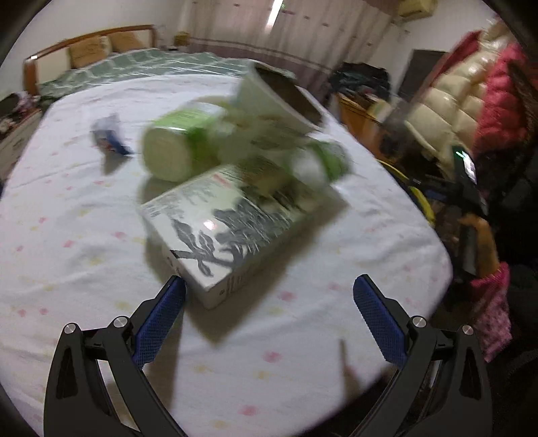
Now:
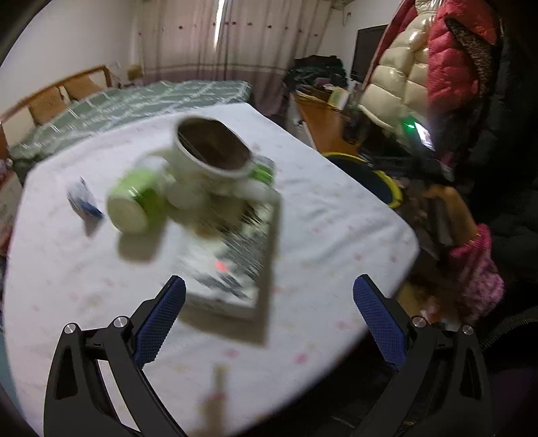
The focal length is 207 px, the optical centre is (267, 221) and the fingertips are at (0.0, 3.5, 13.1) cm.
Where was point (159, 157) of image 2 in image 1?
[214, 105]
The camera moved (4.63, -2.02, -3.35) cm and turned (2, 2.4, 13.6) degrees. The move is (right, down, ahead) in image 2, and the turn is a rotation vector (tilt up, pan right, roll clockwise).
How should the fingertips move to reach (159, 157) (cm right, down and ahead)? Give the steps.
Same point in image 1: (214, 105)
Lens distortion: too large to triangulate
Estimated depth: about 22.7 cm
Right of the camera: about -13.6 cm
Down from the camera: about -8.2 cm
From the fingertips = (right, down, depth) - fingertips = (-13.6, -8.2, 22.7) - (0.0, 3.5, 13.1) = (-13.6, -11.7, 9.6) cm
Would the fingertips close on that exact spot? no
